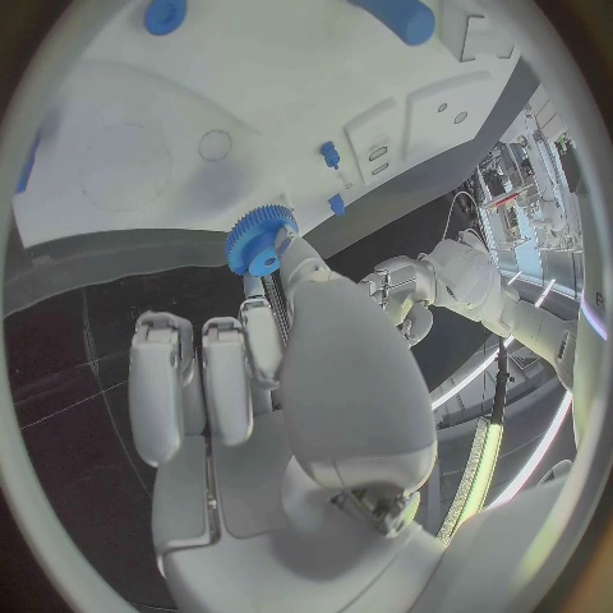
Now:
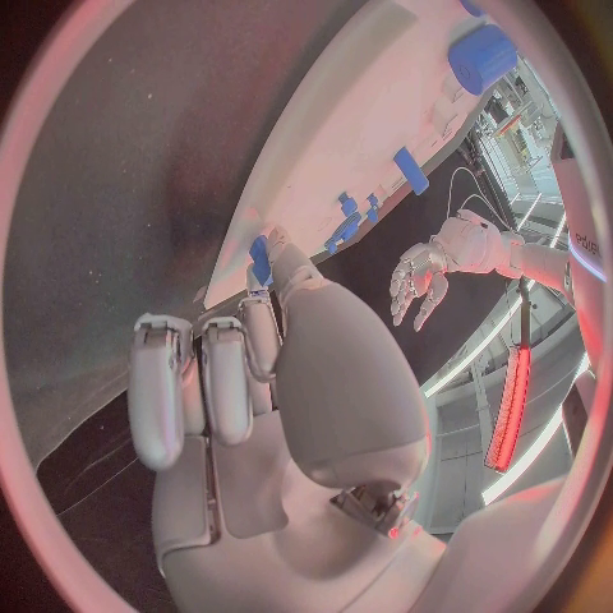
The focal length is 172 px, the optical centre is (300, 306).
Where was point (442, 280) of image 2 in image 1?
[426, 313]
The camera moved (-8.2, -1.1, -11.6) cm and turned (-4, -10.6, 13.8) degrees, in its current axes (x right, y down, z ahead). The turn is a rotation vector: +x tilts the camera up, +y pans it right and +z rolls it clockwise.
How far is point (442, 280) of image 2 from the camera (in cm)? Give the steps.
In image 1: (426, 313)
Lens distortion: too large to triangulate
Depth by eye ≈ 30.2 cm
